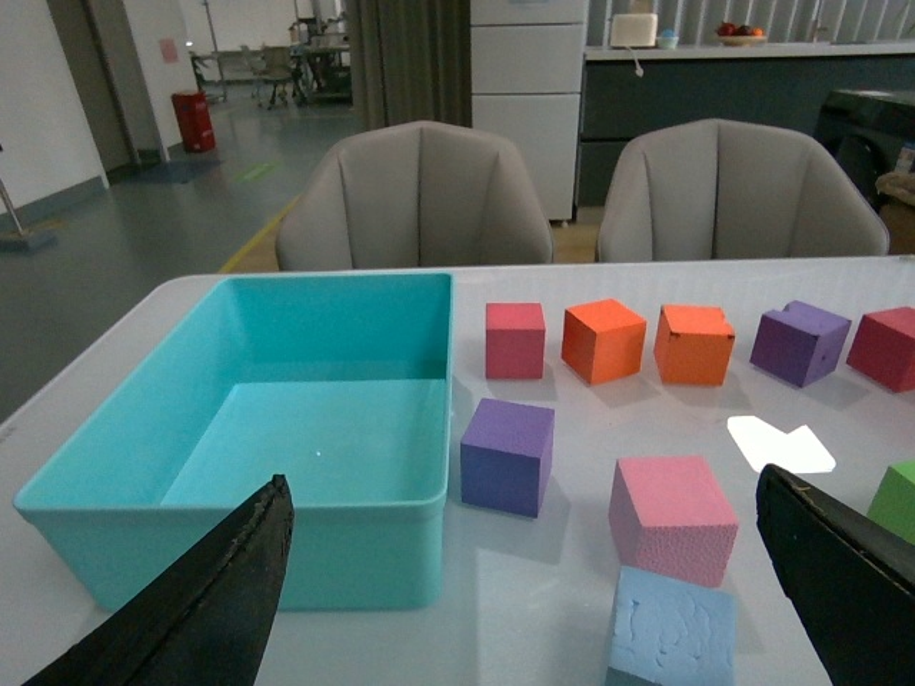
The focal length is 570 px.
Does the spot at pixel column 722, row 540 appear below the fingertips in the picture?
Yes.
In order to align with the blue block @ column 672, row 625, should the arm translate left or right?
Right.
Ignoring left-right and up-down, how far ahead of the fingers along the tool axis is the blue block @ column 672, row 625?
96 mm.
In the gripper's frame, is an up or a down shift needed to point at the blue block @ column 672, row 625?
Down.
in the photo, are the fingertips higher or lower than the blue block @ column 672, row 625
Higher.
